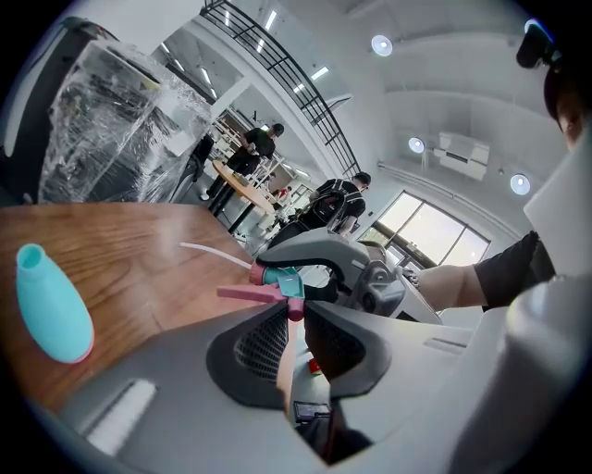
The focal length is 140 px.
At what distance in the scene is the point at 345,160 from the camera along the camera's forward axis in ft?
13.290

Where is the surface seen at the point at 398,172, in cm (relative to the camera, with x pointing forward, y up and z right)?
(409.6, 215.7, 364.9)

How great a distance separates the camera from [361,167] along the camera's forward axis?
4.555 metres

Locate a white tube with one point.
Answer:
[214,252]

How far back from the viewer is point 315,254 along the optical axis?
0.130m

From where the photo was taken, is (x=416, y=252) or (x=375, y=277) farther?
(x=416, y=252)

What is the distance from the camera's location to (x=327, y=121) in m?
3.330

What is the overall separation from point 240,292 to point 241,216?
1.802 m

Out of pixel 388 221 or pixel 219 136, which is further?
pixel 388 221

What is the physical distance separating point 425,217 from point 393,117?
3225mm

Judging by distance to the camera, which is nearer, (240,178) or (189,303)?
(189,303)

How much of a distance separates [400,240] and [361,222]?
1.457 meters

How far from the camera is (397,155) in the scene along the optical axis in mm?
4327

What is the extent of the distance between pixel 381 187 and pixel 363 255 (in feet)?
19.338

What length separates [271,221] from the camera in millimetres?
3411

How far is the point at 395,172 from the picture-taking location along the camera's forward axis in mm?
4233

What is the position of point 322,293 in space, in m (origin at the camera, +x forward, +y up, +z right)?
(0.145, -0.066, 0.029)

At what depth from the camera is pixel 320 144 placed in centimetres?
343.0

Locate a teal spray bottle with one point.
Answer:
(52, 305)
